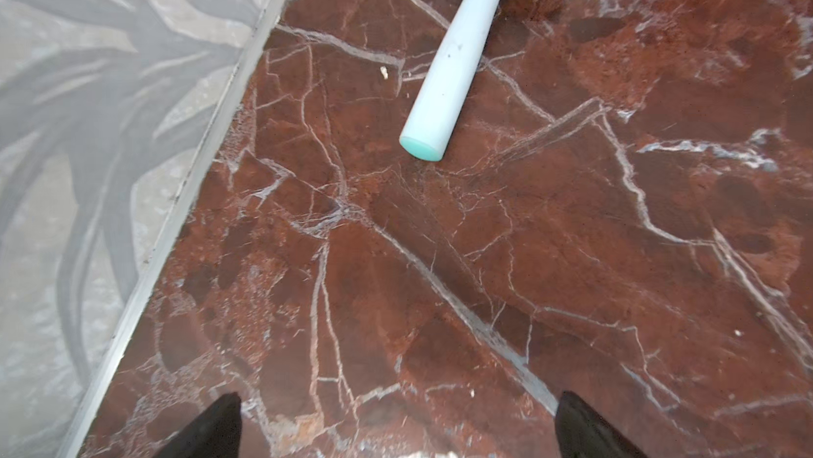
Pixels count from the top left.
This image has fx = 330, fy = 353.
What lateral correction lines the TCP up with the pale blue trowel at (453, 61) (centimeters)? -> Maybe 3.2 cm right.
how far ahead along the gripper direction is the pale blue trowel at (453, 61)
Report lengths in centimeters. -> Around 12.7 cm to go.
